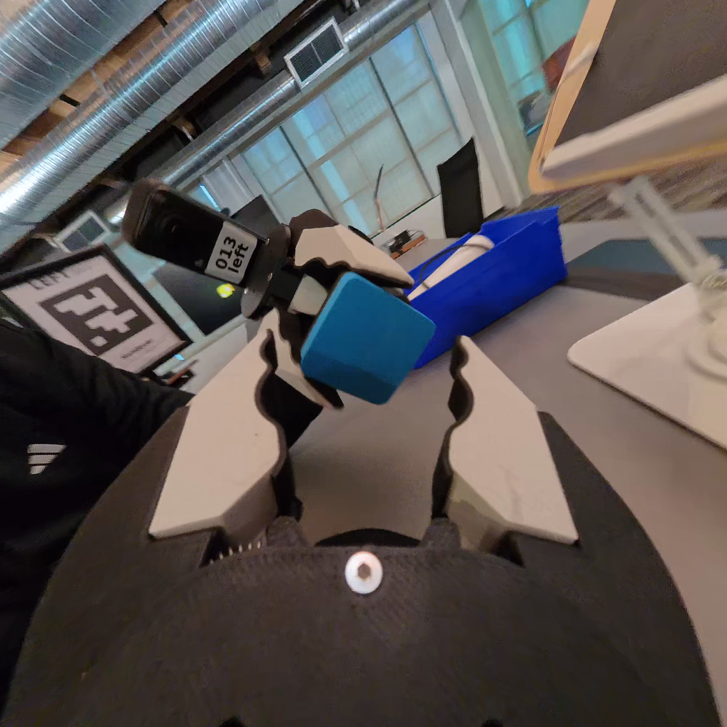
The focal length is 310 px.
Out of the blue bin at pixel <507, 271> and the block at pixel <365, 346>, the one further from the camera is the blue bin.
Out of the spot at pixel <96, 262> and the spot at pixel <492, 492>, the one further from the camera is the spot at pixel <96, 262>.
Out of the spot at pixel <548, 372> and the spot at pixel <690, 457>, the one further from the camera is the spot at pixel <548, 372>.
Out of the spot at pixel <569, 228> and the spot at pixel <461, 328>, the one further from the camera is the spot at pixel <569, 228>.
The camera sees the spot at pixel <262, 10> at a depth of 2.505 metres.
